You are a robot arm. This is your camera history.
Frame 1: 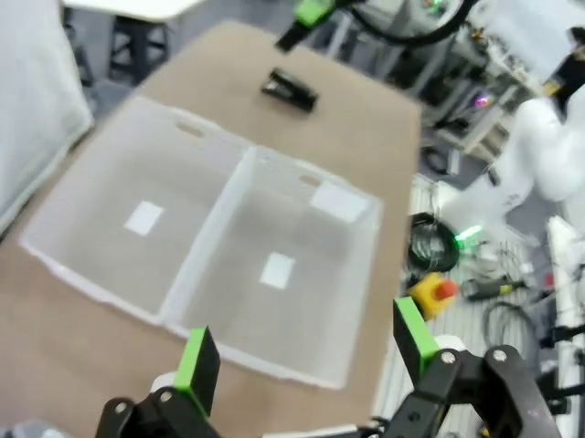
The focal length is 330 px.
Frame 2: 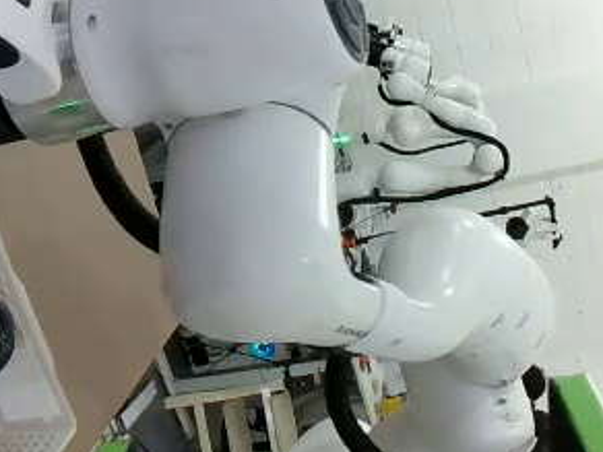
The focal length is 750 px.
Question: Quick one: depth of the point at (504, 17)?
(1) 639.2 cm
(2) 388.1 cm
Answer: 2

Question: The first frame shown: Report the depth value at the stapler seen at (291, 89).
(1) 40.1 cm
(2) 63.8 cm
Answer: 2

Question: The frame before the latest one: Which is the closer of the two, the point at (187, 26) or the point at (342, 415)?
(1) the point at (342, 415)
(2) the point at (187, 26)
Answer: 1

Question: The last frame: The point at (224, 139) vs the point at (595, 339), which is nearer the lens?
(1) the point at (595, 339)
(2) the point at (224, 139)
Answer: 2

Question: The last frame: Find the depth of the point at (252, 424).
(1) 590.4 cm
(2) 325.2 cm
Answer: 2

